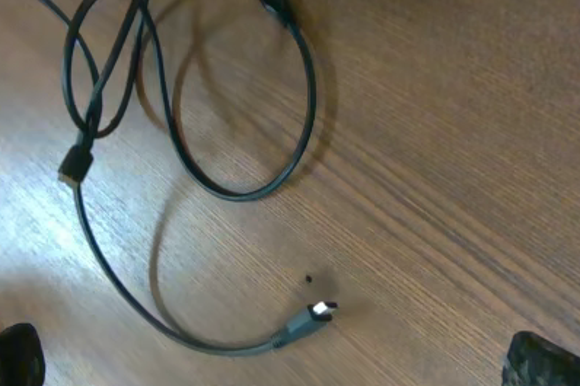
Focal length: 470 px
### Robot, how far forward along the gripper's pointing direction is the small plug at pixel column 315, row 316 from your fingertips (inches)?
6.4 inches or so.

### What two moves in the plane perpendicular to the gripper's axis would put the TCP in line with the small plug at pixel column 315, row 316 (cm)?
Move 2.3 centimetres to the right and 13.1 centimetres down.

